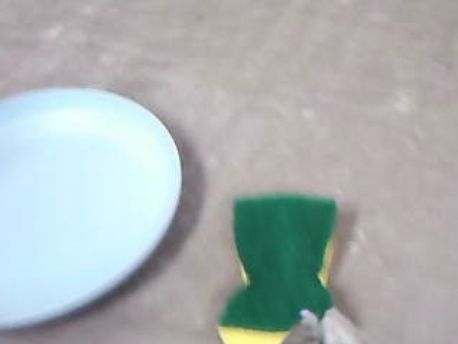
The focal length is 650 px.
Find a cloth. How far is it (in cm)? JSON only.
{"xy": [279, 256], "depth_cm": 39.3}
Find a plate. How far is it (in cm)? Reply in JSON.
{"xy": [29, 204], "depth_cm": 45.6}
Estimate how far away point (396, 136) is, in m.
0.489
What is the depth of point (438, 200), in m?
0.453
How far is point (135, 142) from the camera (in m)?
0.477
